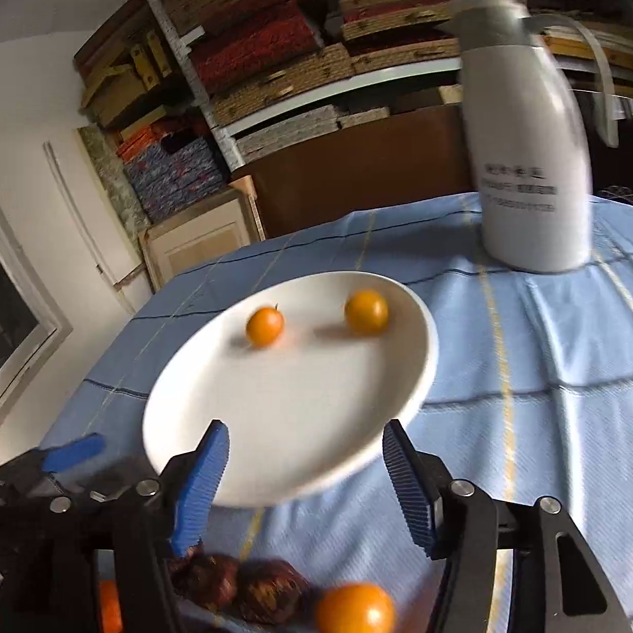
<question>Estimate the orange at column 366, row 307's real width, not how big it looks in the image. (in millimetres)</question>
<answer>About 38 mm across.</answer>
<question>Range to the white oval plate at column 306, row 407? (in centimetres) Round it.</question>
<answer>Approximately 25 cm.</answer>
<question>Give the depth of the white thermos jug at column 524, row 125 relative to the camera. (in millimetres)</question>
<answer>Maybe 181 mm.</answer>
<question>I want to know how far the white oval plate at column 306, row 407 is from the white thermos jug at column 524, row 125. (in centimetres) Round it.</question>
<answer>It comes to 32 cm.</answer>
